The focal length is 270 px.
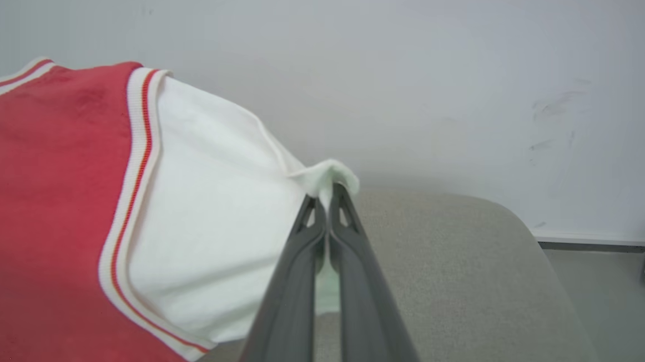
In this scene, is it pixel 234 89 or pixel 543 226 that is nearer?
pixel 234 89

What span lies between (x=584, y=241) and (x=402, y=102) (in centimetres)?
71.8

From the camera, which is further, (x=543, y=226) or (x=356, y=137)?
(x=543, y=226)

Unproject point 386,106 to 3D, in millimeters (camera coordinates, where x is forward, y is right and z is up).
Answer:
(525, 123, 146)

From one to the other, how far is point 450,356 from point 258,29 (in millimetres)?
529

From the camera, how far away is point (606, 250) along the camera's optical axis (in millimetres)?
744

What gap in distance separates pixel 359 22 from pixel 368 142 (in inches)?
9.23

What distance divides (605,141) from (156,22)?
0.910 metres

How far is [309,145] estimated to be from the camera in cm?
59.5

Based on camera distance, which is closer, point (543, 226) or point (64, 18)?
point (64, 18)

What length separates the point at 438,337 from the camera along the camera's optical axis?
0.305 meters

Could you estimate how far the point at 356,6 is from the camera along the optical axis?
41.6 cm

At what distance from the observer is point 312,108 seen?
0.535m

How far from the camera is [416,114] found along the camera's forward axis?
533 millimetres

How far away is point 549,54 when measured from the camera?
448mm

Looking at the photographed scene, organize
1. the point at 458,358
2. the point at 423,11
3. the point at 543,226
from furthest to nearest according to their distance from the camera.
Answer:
the point at 543,226 > the point at 423,11 > the point at 458,358

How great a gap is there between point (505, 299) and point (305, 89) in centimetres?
45.2

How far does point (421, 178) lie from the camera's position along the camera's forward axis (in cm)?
64.2

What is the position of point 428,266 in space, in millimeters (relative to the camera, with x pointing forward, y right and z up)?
(370, 144, -116)

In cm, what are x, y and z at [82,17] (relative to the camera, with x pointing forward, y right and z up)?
(44.4, -41.4, 28.2)

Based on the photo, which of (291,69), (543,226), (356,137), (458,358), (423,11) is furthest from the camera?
(543,226)

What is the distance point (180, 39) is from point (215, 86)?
9.3 cm

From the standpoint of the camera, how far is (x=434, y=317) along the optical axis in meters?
0.320
